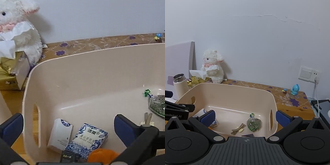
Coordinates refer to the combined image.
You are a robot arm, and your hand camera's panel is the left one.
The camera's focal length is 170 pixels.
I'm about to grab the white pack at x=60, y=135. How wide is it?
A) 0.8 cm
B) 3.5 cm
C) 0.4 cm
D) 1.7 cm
B

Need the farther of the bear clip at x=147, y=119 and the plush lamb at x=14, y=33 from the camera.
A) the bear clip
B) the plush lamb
B

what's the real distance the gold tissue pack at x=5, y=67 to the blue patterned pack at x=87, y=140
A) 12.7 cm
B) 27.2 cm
B

